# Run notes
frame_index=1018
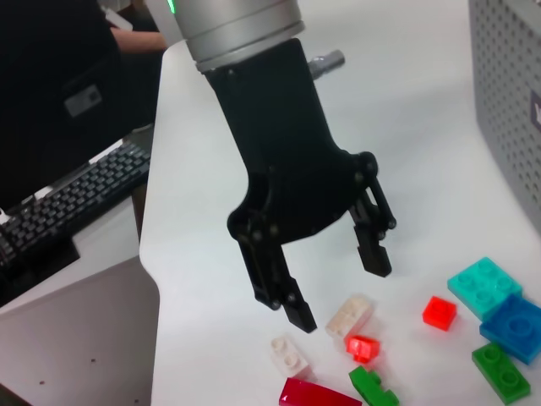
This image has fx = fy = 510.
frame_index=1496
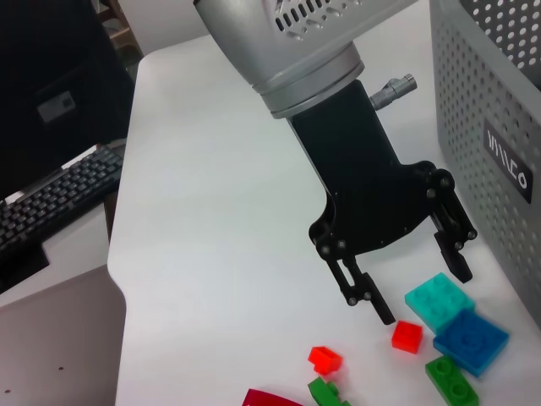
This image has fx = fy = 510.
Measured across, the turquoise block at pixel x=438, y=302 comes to 3.2 cm.
